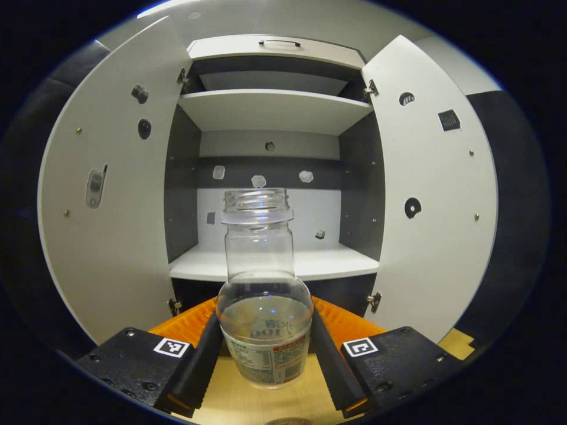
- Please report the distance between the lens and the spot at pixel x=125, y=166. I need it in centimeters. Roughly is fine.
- 18 cm from the camera.
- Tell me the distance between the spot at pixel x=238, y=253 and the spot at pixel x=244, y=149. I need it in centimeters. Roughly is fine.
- Roughly 55 cm.
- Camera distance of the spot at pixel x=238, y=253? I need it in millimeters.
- Approximately 96 mm.
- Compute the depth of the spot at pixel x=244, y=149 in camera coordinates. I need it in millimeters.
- 572 mm.
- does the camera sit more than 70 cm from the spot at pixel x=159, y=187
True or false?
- false
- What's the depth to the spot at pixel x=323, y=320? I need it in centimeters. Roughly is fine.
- About 10 cm from the camera.
